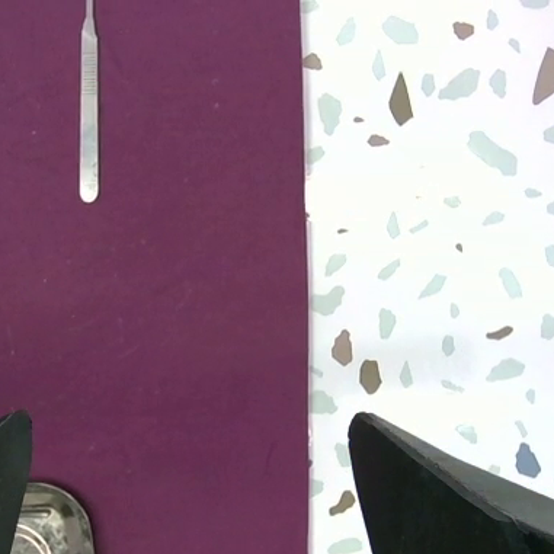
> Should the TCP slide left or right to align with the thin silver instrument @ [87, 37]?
left
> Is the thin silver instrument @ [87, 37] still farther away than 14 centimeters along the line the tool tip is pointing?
Yes.
